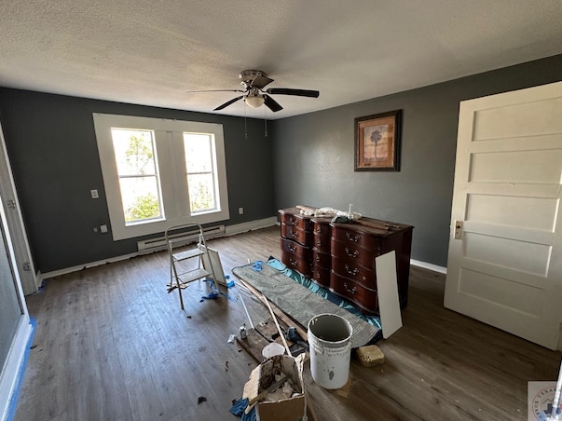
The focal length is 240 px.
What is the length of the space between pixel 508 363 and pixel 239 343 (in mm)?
2093

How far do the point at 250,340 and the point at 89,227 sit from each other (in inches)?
125

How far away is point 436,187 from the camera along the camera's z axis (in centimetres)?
315

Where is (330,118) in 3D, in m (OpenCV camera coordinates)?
(0.90, -1.66, 4.35)

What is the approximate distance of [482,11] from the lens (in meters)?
1.51

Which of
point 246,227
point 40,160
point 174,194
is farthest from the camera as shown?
point 246,227

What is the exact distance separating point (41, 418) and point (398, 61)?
3842 mm

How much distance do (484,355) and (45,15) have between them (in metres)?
3.87

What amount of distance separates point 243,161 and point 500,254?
4474 millimetres

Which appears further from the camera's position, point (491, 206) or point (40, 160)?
point (40, 160)

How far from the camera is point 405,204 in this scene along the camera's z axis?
3.50 m

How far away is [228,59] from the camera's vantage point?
2143 mm

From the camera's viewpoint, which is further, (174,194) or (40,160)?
(174,194)

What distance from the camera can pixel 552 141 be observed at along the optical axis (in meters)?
1.74

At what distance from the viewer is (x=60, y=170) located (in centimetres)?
340

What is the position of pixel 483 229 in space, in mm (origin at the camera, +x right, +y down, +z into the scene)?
(1807, 169, 2146)

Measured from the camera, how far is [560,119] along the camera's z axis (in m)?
1.70

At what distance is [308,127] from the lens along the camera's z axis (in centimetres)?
480

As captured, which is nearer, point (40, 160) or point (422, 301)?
point (422, 301)

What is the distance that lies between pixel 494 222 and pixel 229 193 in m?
4.31

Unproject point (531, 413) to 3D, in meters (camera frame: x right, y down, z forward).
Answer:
(1.52, 1.23, 1.47)

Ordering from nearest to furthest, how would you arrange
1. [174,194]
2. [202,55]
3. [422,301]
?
[202,55] < [422,301] < [174,194]

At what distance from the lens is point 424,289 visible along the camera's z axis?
2.90 meters
